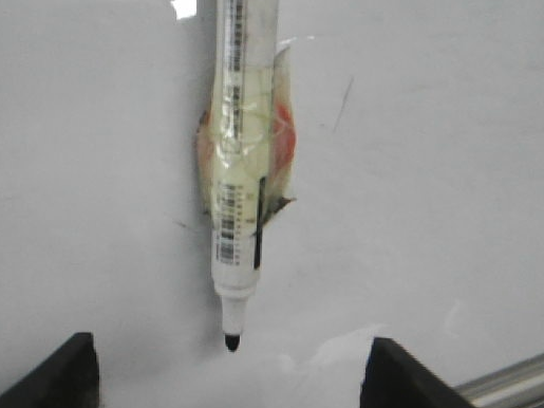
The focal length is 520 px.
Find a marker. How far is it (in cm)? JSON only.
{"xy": [241, 181], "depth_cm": 13.8}
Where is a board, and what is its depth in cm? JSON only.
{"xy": [52, 150], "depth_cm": 15.0}
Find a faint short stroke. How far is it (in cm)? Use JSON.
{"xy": [343, 102], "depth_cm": 16.2}
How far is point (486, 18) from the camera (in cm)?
16.3
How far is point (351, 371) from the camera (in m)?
0.20
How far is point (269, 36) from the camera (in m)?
0.13
